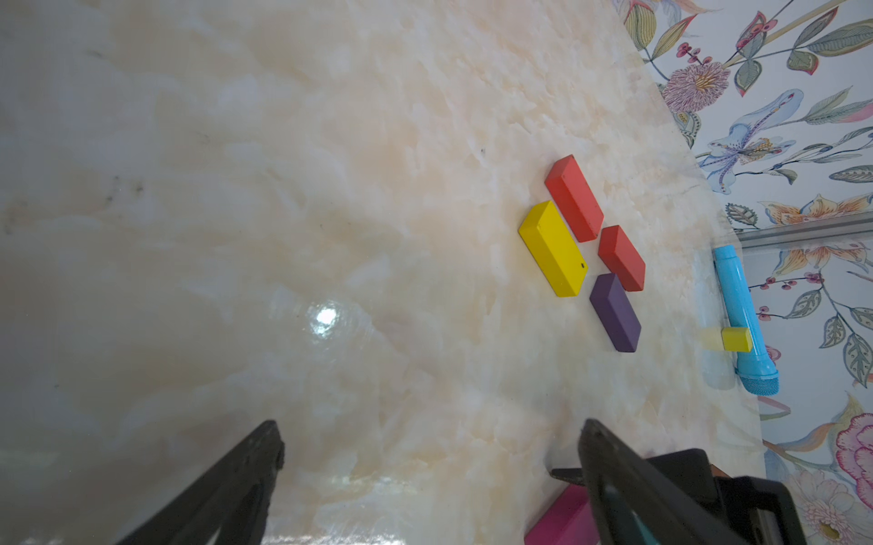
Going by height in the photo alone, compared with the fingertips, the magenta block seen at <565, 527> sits lower.
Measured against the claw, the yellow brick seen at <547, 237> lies right.
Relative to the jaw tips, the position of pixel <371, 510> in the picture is lower.
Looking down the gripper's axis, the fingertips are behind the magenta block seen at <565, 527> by 0.029 m.
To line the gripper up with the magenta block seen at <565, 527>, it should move 0.075 m right and 0.112 m down.
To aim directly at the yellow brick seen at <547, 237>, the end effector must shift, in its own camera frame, up.
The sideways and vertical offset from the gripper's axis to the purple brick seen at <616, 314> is 0.149 m right and 0.057 m down.
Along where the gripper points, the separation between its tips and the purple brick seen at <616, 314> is 0.141 m.
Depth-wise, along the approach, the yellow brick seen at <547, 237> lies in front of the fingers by 0.127 m.
